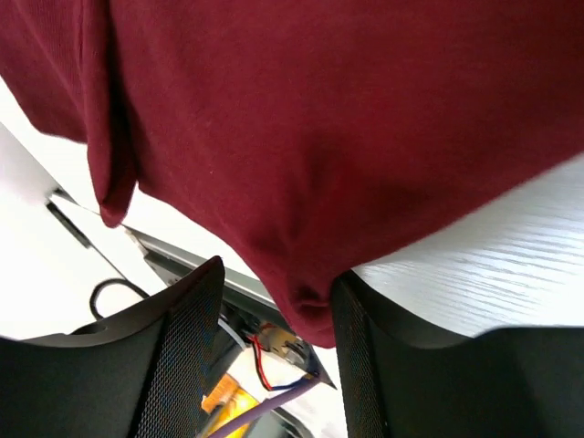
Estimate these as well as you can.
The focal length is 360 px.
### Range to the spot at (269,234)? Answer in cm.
13.8 cm

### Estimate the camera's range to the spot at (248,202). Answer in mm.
132 mm

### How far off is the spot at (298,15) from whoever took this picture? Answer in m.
0.074 m

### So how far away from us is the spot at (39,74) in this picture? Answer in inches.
6.8 in

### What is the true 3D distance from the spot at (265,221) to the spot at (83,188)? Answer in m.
0.266 m

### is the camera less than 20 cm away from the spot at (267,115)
Yes

